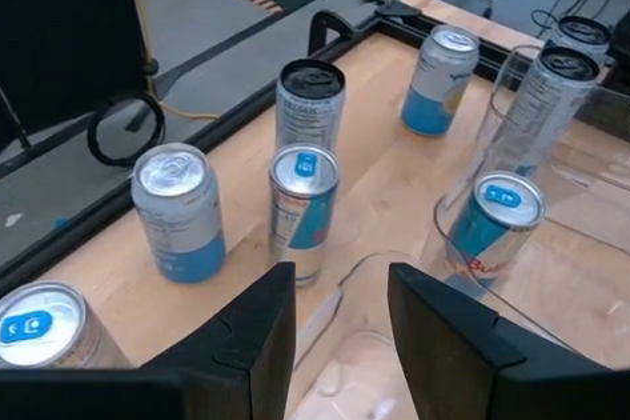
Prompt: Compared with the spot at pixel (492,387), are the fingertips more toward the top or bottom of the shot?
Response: top

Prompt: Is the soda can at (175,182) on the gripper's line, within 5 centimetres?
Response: no

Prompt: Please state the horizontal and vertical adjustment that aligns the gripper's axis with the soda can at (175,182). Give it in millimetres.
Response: left: 109, down: 34

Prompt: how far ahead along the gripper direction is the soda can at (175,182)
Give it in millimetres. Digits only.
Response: 205

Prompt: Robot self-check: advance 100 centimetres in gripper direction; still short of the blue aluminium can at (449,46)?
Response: no

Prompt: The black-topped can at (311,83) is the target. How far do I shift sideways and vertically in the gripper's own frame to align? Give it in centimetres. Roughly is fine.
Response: left: 1, up: 3

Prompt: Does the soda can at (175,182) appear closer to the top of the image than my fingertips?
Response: yes

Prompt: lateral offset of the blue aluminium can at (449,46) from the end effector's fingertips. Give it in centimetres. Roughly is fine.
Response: right: 14

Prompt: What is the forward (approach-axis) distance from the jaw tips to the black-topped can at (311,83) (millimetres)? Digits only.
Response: 267

